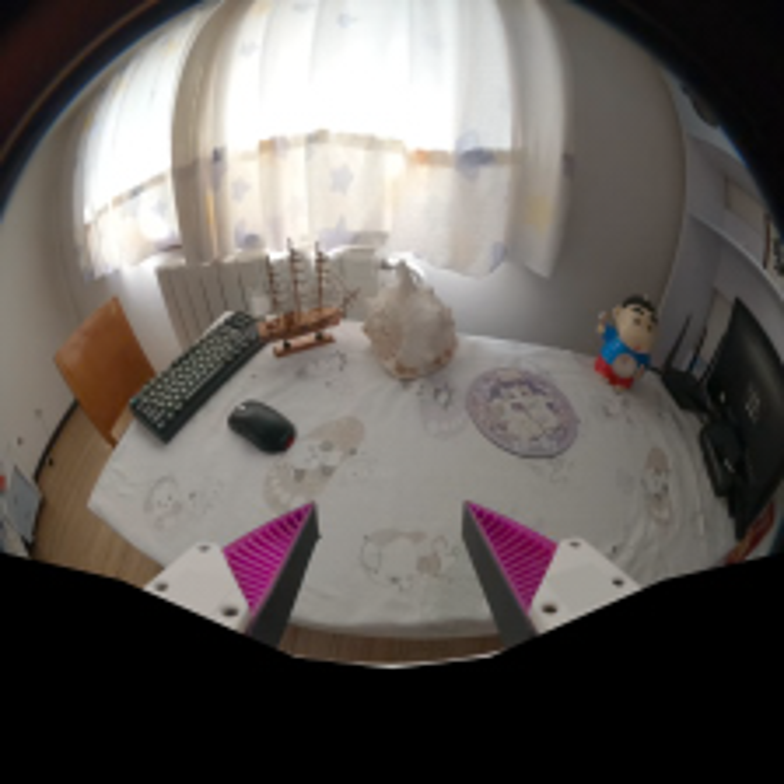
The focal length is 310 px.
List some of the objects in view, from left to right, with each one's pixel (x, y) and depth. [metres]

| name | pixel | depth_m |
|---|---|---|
| white radiator | [194, 295] | 0.892 |
| black keyboard | [208, 365] | 0.520 |
| black computer mouse | [260, 425] | 0.438 |
| wooden model ship | [299, 316] | 0.577 |
| large conch shell | [407, 327] | 0.538 |
| purple round placemat | [519, 411] | 0.530 |
| cartoon boy figurine | [628, 348] | 0.526 |

